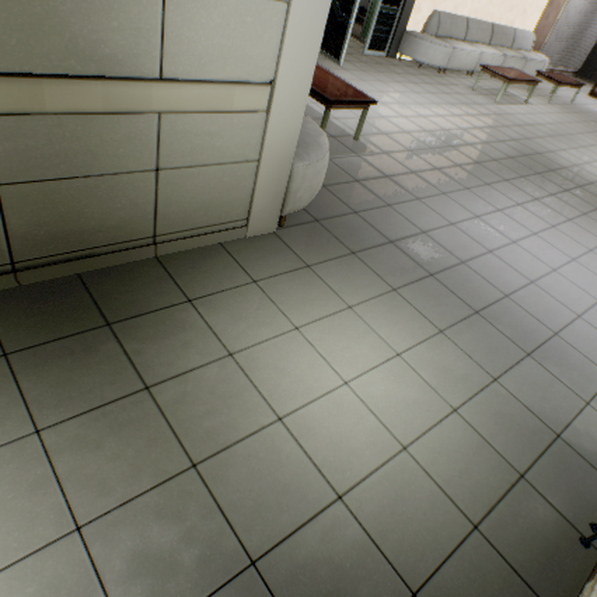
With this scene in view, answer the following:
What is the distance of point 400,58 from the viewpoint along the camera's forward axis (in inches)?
402

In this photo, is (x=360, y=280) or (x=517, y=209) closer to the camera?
(x=360, y=280)

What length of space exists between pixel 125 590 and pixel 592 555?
2.21 metres

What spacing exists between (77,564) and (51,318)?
132 centimetres

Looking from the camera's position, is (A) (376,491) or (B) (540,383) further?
(B) (540,383)

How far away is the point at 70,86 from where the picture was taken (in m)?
2.14

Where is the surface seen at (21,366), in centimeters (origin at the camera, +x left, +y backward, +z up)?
(136, -231, -34)

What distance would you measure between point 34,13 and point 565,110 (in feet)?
41.2

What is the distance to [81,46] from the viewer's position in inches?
83.0

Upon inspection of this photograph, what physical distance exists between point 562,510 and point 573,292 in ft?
8.22

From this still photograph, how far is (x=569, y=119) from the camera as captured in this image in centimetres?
1024

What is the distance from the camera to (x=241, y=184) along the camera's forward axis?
3224 millimetres

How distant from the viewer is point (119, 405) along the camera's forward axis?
7.43ft

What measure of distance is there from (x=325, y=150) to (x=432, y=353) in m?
1.89

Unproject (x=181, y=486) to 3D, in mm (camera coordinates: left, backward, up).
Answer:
(515, -2036, -843)

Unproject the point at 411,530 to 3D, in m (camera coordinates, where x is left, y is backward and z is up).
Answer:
(-0.54, -2.11, -1.11)

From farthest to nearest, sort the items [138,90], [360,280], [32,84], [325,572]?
[360,280]
[138,90]
[32,84]
[325,572]

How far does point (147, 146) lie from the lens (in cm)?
261

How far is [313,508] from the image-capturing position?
2.09 m

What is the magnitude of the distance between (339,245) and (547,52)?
14.8 meters

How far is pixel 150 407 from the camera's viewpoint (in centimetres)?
229

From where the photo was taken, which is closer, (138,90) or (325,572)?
(325,572)

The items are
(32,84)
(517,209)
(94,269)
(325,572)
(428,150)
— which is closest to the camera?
(325,572)
